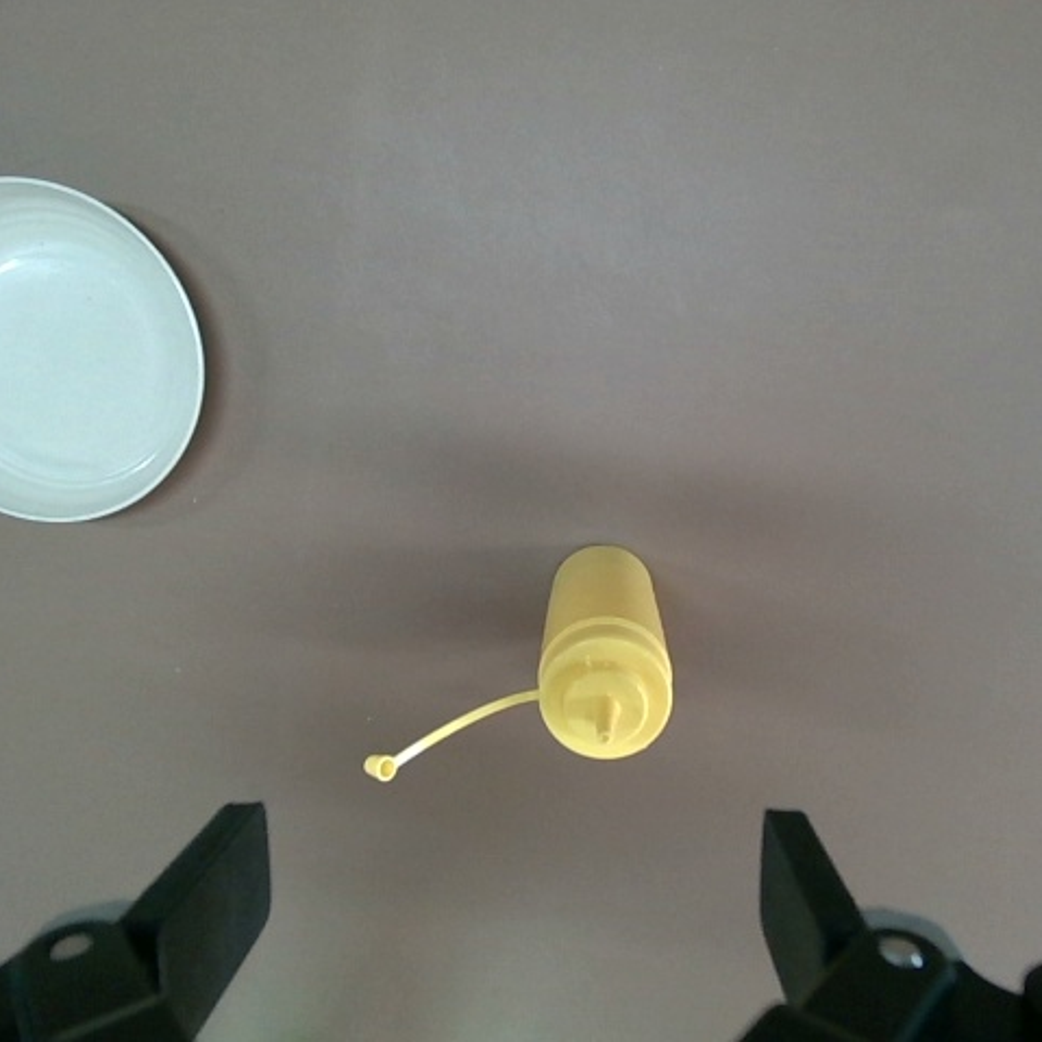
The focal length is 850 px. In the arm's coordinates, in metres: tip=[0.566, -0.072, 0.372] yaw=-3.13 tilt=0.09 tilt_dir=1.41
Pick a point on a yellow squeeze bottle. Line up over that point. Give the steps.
Yellow squeeze bottle: pixel (603, 695)
Spot straight below the gripper: (562, 499)
Error right in the picture ≈ 0.021 m
Error up in the picture ≈ -0.060 m
Picture right, in the arm's axes = (cos(yaw), sin(yaw)) = (cos(-3.13), sin(-3.13)) = (-1.000, -0.012)
Picture up, in the arm's axes = (-sin(yaw), cos(yaw)) = (0.012, -1.000)
Move = error right × picture right + error up × picture up = 0.021 × (-1.000, -0.012) + (-0.060) × (0.012, -1.000) = (-0.022, 0.060) m
New position = tip + move = (0.566, -0.072) + (-0.022, 0.060) = (0.544, -0.012) m
Length of the move = √((-0.022)² + 0.060²) = 0.064 m
Already lined up (within 0.02 m)? 0.064 ≥ 0.02, so no
